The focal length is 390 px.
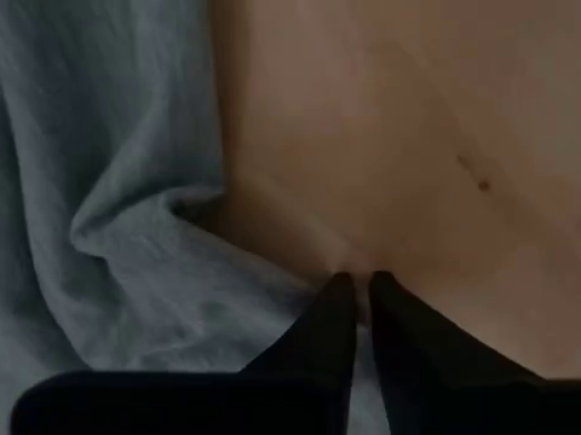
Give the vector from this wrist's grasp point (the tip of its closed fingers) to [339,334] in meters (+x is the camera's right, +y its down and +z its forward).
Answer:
(-0.012, 0.001, -0.039)

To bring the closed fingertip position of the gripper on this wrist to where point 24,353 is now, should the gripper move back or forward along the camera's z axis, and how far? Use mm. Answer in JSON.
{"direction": "forward", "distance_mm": 35}

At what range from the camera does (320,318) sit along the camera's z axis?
0.245ft

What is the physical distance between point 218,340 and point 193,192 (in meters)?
0.044

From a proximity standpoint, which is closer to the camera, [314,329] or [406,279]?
[314,329]

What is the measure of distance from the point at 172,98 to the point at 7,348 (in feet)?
0.371

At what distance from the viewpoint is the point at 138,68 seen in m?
0.099

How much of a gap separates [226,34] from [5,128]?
0.240ft

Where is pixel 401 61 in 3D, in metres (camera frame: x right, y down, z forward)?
(0.022, -0.031, 0.077)

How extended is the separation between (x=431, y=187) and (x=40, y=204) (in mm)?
106

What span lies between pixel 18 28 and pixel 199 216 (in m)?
0.062

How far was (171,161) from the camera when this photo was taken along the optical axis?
10.1 centimetres

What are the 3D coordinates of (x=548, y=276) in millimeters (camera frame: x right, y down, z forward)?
(60, 14, 86)

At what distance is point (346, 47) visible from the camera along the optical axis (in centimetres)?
7.9

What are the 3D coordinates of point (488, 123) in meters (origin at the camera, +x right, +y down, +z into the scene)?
(0.040, -0.019, 0.076)

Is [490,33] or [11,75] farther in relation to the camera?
[11,75]

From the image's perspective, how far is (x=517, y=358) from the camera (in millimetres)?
97

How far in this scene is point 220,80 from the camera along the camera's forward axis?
9.1 centimetres

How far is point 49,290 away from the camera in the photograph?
0.126 metres

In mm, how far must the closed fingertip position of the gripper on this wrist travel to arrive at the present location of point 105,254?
73

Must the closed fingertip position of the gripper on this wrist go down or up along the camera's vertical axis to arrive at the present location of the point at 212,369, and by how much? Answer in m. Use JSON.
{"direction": "down", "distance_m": 0.026}

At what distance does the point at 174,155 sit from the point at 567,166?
0.289 feet

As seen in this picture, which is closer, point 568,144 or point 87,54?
point 568,144

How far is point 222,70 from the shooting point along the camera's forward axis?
0.090m

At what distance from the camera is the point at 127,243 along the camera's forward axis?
111mm
